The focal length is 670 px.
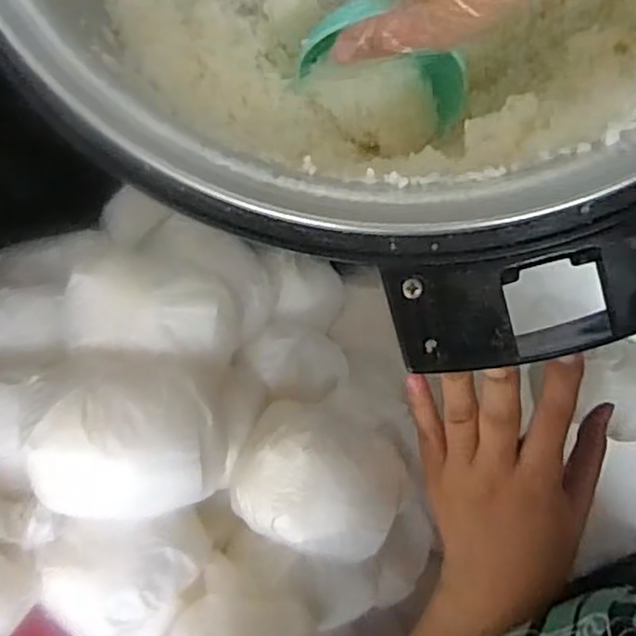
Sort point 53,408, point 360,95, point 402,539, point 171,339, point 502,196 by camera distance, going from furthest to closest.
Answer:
point 402,539, point 360,95, point 171,339, point 53,408, point 502,196

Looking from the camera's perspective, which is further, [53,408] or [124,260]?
[124,260]

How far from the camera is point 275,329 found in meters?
0.394

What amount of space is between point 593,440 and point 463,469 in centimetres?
8.1

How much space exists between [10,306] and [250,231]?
0.172 meters

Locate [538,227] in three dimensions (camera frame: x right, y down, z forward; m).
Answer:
(0.080, -0.033, 0.244)

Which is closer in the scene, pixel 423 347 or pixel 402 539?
pixel 423 347

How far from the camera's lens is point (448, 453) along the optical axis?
1.096 ft

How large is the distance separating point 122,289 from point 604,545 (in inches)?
18.05

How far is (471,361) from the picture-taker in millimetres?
250

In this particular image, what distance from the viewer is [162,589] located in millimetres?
326

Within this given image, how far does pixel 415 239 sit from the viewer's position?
0.810ft

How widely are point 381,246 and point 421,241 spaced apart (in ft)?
0.048

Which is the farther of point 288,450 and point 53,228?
point 53,228

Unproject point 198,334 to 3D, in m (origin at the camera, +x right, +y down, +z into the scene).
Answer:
(-0.056, 0.008, 0.314)

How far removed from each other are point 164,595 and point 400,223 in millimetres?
218

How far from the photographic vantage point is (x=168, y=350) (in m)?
0.313

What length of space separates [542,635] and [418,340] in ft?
0.504

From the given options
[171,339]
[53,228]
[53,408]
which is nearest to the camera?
[53,408]

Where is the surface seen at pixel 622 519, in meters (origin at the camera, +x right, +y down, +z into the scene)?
(0.248, 0.164, 0.544)

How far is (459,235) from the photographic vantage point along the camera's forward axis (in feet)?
0.803

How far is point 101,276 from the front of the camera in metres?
0.318

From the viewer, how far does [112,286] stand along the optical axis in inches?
12.38
